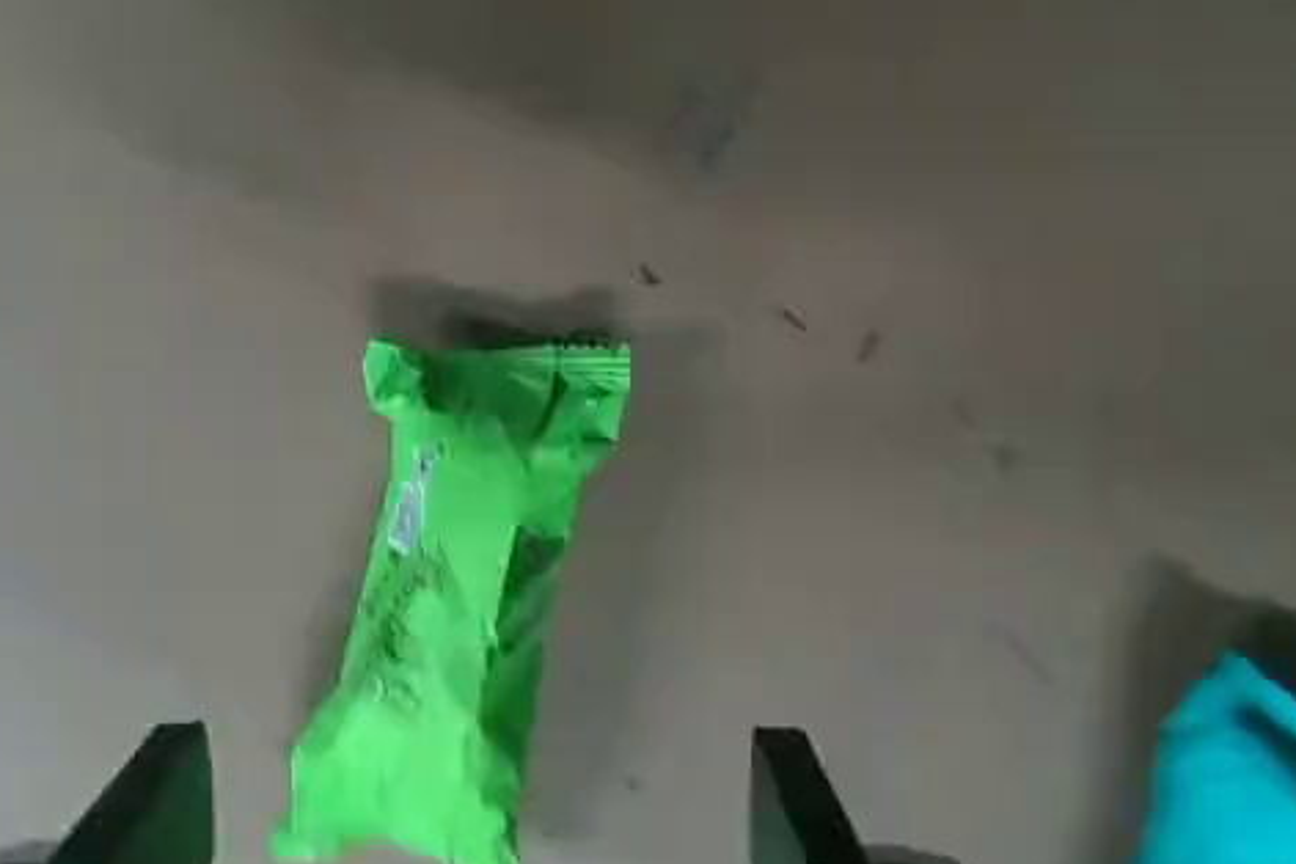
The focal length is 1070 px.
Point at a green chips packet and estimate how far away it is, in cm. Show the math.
Location: (411, 758)
Edges: (406, 850), (502, 350)
Span in pixels = √((502 - 406)² + (850 - 350)²) = 509 px
Physical span ≈ 11.2 cm
Depth = focal length · physical span / span in pixels = 1070 · 11.2 / 509 = 23.5 cm
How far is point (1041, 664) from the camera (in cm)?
25.3
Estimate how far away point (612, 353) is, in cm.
24.0
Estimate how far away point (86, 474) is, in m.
0.26
